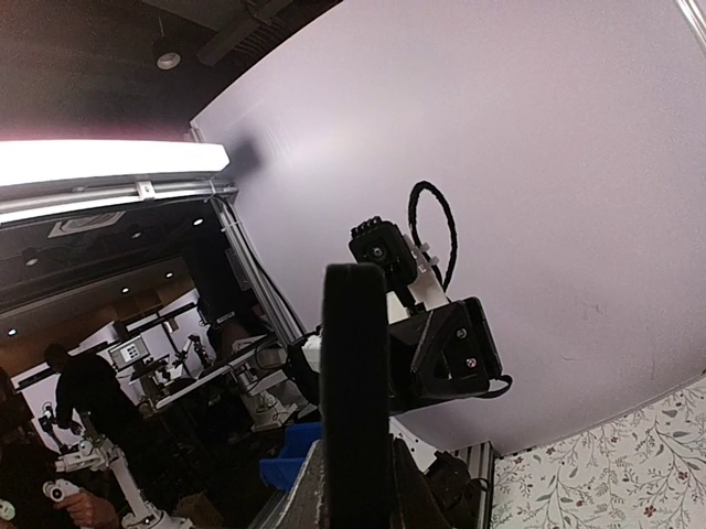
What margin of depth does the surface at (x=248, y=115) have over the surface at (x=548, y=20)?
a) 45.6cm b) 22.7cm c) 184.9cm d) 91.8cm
b
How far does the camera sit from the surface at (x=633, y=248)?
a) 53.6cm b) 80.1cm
a
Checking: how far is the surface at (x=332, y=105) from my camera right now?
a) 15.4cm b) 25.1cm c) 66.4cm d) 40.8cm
c
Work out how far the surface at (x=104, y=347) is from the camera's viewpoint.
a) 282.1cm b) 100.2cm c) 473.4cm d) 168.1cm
a
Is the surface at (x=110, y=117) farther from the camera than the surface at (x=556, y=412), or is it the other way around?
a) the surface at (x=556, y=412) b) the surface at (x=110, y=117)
b
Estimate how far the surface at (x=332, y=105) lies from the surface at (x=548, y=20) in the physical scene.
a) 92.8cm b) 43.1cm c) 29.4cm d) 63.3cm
b
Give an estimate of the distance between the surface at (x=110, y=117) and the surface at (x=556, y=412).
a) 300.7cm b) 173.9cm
a
